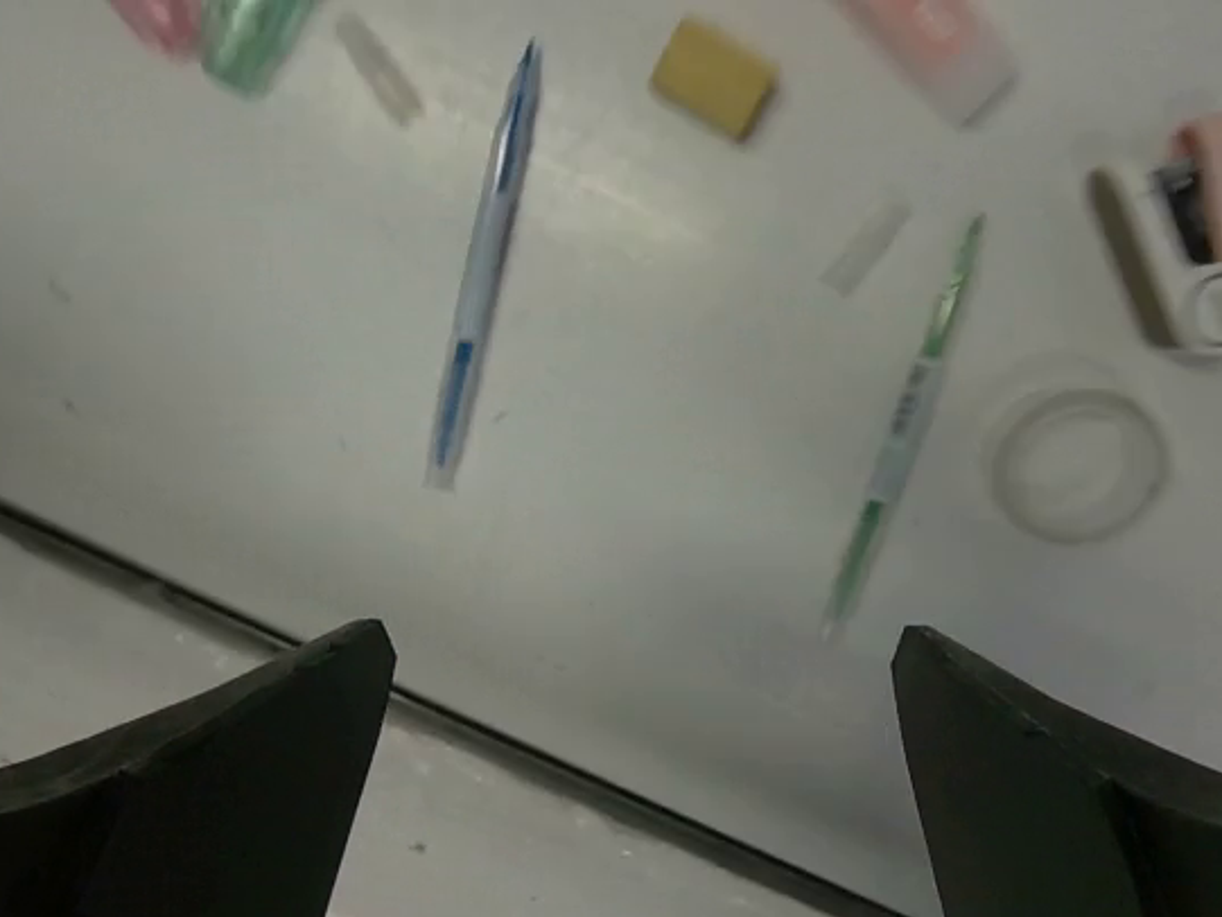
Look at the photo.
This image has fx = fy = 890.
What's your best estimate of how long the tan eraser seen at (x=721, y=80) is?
I'd say 3.6 cm.
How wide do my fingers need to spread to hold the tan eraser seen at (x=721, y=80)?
About 2.6 cm.
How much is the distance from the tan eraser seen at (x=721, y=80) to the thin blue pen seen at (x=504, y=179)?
Best guess: 8.0 cm.
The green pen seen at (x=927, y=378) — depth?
Estimated at 29.9 cm.
